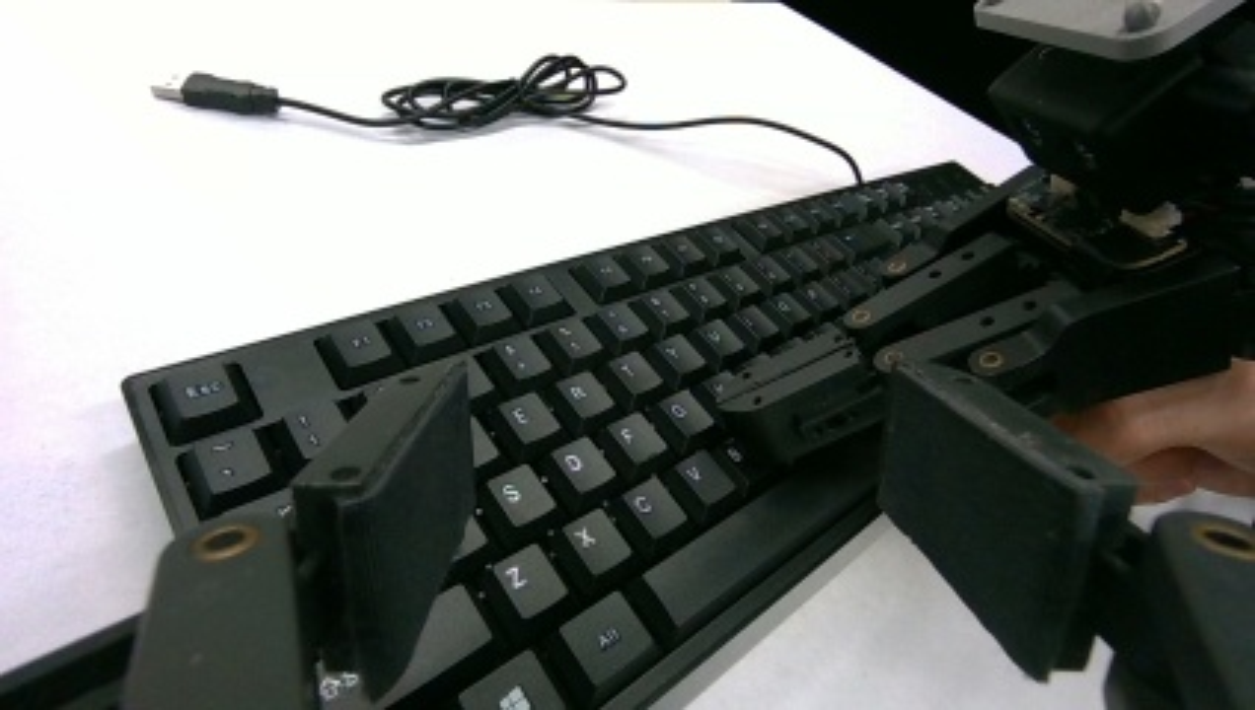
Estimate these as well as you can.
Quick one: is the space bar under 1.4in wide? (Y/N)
Y
